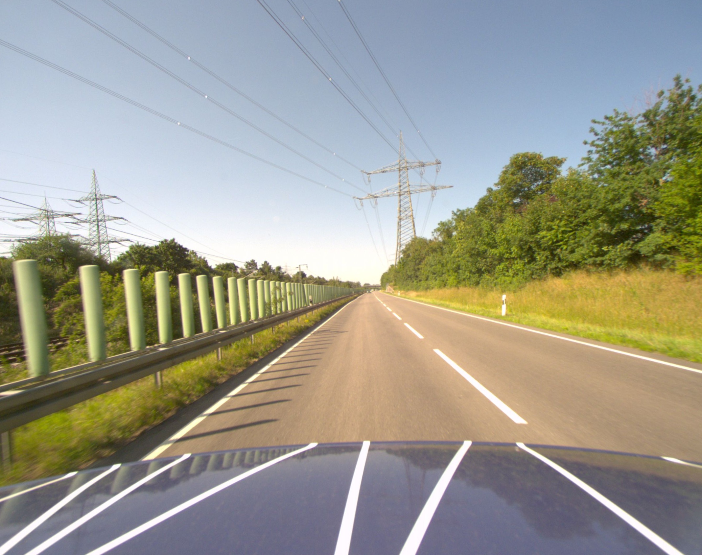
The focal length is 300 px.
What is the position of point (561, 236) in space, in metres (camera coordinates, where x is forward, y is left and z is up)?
(16.10, -11.75, 2.27)

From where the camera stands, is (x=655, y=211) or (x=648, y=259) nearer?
(x=655, y=211)

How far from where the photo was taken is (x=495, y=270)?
78.2 feet

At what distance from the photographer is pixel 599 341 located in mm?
7623

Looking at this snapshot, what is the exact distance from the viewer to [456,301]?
87.0 feet

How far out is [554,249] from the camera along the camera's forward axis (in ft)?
56.7

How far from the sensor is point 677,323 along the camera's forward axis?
7786 mm

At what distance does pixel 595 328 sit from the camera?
9783 mm

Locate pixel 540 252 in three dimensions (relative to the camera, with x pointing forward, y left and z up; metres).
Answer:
(18.19, -11.95, 1.56)

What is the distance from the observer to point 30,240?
41.1 metres

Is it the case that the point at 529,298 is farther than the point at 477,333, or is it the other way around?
the point at 529,298

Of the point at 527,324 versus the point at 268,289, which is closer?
the point at 268,289

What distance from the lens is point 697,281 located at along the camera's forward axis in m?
9.31

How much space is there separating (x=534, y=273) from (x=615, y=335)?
12.5 meters

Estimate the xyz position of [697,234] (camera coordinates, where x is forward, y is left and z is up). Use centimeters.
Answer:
(924, -1137, 139)

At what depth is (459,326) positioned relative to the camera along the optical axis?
39.5 ft

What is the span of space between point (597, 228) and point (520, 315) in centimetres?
537

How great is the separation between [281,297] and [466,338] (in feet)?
23.4

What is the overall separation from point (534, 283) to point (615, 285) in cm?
612

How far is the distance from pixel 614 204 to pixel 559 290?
4659 mm

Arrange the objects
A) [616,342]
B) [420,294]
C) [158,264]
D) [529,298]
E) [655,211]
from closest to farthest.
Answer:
1. [616,342]
2. [655,211]
3. [529,298]
4. [420,294]
5. [158,264]

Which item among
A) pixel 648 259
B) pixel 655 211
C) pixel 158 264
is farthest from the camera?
pixel 158 264

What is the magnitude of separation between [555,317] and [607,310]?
1.80m
